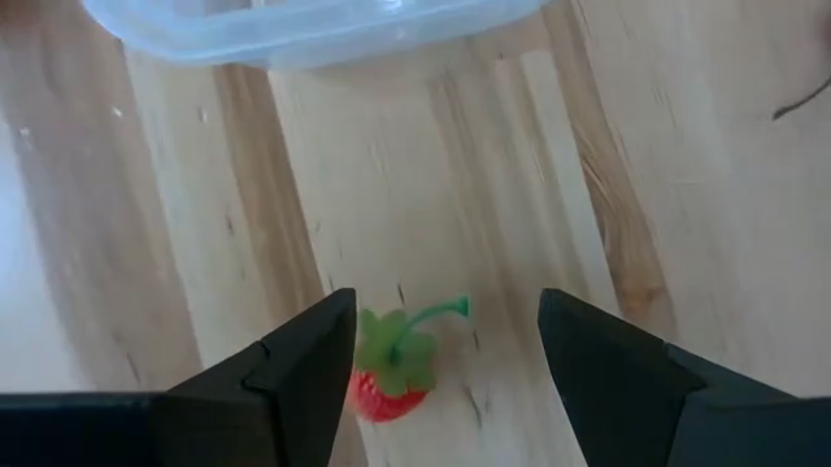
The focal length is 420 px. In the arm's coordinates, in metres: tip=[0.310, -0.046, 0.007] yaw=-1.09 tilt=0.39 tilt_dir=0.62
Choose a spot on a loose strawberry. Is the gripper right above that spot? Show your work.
Loose strawberry: at (388, 376)
Where the gripper would land: (455, 300)
Gap right in the image ≈ -0.021 m
Gap up in the image ≈ -0.024 m
Image right, in the arm's axes = (cos(yaw), sin(yaw)) = (cos(-1.09), sin(-1.09)) = (0.462, -0.887)
Image up, in the arm's axes = (-sin(yaw), cos(yaw)) = (0.887, 0.462)
Move = gap right × image right + gap up × image up = -0.021 × (0.462, -0.887) + (-0.024) × (0.887, 0.462) = (-0.031, 0.008) m
Goal = tip + move = (0.310, -0.046) + (-0.031, 0.008) = (0.279, -0.038) m
Length of the move = √((-0.031)² + 0.008²) = 0.032 m
Lined up (within 0.02 m)? 0.032 ≥ 0.02, so no
